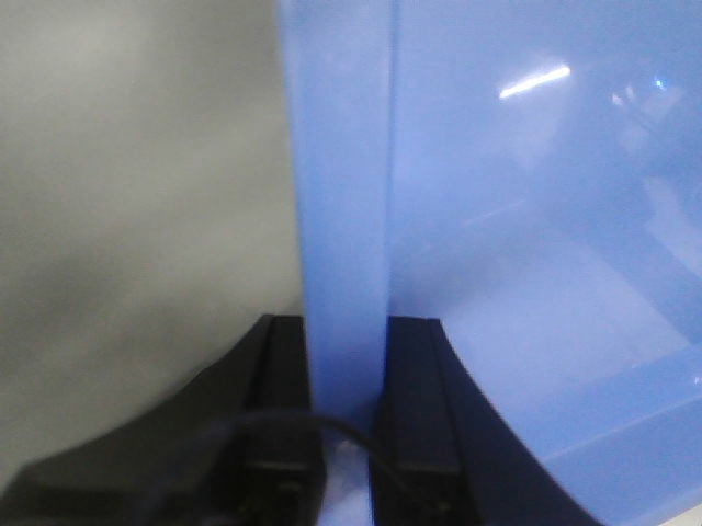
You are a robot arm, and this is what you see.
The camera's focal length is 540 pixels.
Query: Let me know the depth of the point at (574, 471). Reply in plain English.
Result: The distance from the camera to the point at (574, 471) is 21.6 centimeters.
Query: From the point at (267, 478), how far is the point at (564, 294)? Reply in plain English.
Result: The point at (267, 478) and the point at (564, 294) sit about 15.1 centimeters from each other.
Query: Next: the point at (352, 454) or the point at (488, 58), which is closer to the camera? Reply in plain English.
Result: Of the point at (352, 454) and the point at (488, 58), nearest the camera position is the point at (352, 454).
